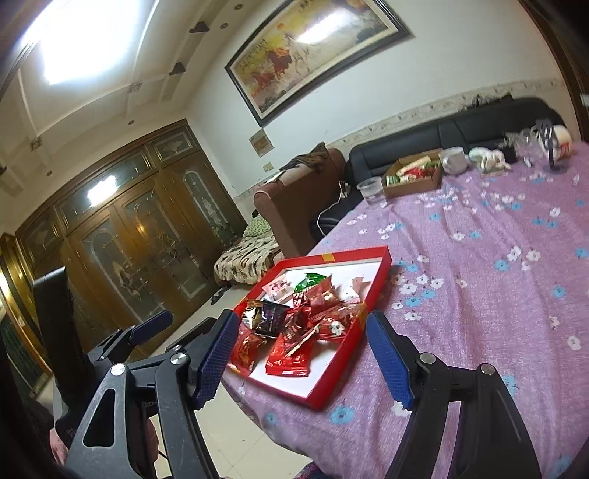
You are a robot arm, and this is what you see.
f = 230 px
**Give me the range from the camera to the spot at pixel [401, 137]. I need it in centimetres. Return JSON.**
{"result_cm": 132.9}

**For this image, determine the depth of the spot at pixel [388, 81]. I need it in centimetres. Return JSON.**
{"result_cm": 125.2}

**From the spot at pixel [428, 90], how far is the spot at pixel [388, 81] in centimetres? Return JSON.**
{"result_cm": 31.6}

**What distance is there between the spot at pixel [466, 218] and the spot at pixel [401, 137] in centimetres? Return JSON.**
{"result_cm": 131.1}

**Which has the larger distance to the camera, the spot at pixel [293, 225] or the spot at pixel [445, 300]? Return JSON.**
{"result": "spot at pixel [293, 225]"}

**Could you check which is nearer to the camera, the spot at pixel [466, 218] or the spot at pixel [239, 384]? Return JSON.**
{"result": "spot at pixel [239, 384]"}

